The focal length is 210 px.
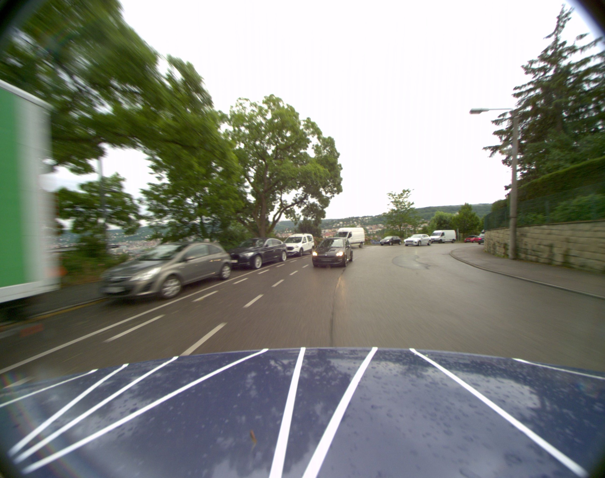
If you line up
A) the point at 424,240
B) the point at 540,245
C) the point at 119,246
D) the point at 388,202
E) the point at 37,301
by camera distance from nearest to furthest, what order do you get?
1. the point at 37,301
2. the point at 540,245
3. the point at 119,246
4. the point at 424,240
5. the point at 388,202

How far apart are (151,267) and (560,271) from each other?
13800mm

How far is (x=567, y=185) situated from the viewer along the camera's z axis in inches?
358

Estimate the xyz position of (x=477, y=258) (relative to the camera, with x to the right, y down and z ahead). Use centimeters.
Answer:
(1041, 100, 1274)

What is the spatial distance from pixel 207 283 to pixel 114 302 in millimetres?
3072

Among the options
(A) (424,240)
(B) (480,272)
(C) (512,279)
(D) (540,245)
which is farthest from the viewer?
(A) (424,240)

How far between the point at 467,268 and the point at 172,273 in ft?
38.9

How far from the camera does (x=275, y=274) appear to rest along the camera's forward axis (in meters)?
9.54

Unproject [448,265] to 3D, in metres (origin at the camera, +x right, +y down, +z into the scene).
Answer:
(7.48, 1.21, 10.95)

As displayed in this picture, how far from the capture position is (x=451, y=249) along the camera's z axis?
1922cm

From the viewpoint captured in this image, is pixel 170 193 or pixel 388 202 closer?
pixel 170 193

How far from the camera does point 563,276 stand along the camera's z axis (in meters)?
7.08

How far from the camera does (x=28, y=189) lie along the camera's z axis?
2.65 meters

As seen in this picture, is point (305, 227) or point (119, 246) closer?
point (119, 246)

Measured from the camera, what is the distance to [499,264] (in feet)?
32.9

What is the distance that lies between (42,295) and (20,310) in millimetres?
270

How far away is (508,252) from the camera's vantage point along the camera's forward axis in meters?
12.7

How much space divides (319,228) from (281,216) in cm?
1614

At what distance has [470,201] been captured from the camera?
1748 inches

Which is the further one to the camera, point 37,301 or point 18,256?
point 37,301

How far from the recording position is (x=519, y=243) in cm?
1147

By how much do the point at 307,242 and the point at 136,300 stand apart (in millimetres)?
13474

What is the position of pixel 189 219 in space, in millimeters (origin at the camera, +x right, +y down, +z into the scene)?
(-7757, -1476, 14471)
